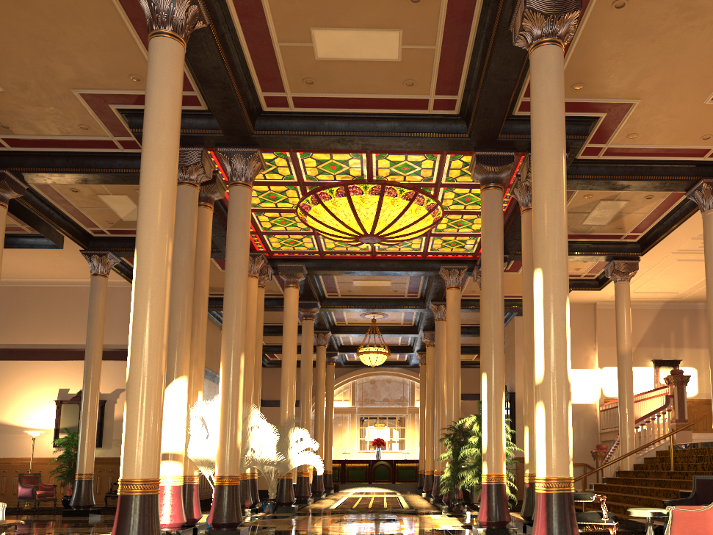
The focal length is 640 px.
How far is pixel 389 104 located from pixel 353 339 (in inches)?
667

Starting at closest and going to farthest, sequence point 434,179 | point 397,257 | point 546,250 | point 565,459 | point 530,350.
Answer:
point 565,459 < point 546,250 < point 530,350 < point 434,179 < point 397,257

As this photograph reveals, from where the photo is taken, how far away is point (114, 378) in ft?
59.3

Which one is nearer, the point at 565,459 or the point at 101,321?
the point at 565,459

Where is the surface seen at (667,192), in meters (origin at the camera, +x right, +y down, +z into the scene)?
(5.92, -1.43, 12.21)

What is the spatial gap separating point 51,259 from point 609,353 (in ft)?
53.5

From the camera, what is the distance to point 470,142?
10087 millimetres

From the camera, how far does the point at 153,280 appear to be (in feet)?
21.0

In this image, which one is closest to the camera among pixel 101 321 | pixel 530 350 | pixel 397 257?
pixel 530 350

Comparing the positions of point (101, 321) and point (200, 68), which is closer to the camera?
point (200, 68)

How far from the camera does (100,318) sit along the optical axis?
48.9 ft

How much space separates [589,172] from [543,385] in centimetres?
624

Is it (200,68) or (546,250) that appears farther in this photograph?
(200,68)

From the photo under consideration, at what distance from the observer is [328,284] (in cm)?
1849

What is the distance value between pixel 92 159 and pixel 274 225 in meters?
3.94

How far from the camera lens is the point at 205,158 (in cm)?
1058

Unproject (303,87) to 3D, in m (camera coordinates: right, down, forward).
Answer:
(-0.74, -2.41, 9.48)

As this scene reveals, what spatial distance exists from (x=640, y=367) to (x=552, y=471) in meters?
15.8

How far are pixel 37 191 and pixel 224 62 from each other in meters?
6.26

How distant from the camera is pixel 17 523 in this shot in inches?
230

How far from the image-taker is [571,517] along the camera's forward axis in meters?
5.51

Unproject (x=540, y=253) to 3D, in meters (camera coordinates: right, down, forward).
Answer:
(1.83, -0.14, 6.34)

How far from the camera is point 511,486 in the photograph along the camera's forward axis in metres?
19.5
